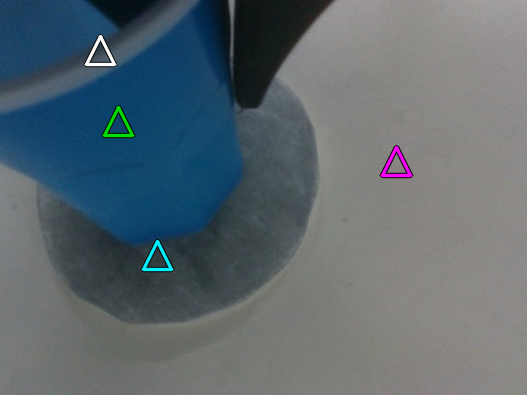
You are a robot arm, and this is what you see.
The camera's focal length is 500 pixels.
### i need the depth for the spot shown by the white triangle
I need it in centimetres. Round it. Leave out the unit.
15

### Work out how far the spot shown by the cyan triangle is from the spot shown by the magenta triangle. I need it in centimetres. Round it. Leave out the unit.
8

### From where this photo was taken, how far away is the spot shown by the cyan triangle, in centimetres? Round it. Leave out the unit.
15

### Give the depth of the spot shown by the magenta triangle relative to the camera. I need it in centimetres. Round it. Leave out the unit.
16

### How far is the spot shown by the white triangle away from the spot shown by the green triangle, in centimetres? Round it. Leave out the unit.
2

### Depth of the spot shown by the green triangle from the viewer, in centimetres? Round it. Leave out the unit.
15

